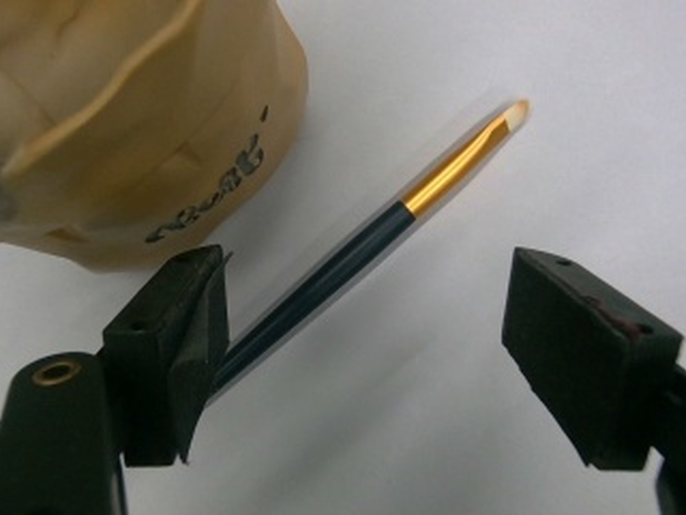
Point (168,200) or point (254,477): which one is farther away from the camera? point (254,477)
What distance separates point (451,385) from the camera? It's 129 mm away.
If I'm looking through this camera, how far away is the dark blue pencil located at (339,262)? Approximately 128 mm.
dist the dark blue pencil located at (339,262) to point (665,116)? 97 mm
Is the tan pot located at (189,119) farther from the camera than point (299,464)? No
